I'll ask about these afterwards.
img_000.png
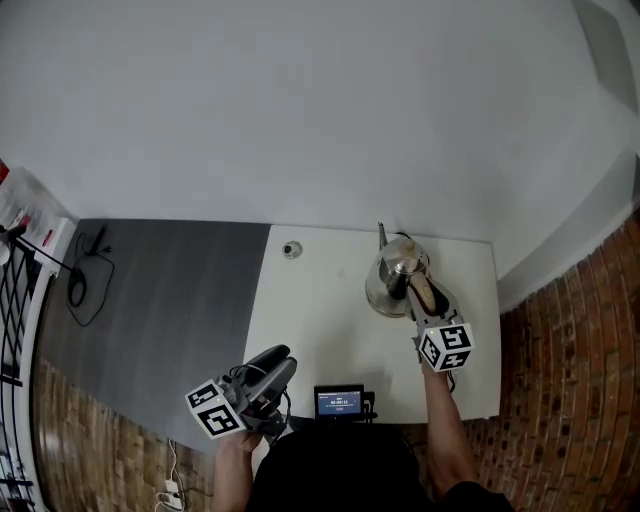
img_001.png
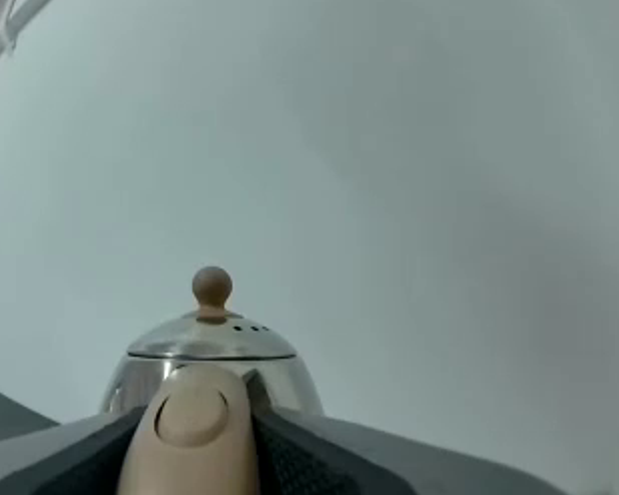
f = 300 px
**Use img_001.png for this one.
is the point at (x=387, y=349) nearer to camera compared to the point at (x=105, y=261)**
yes

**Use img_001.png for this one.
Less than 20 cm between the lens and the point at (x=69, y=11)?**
no

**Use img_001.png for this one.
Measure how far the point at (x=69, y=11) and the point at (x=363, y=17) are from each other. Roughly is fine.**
88 cm

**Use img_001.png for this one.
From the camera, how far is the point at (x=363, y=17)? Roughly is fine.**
37 cm

